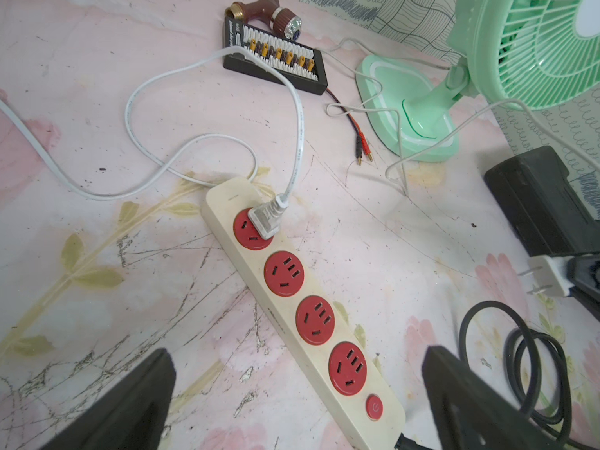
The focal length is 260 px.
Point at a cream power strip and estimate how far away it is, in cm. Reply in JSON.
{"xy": [357, 397], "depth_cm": 21.5}
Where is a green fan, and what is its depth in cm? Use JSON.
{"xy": [543, 38], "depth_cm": 26.6}
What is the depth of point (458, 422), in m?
0.081
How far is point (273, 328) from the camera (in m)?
0.236
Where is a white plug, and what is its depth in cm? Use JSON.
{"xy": [548, 270], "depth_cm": 18.6}
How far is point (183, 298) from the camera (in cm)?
21.5
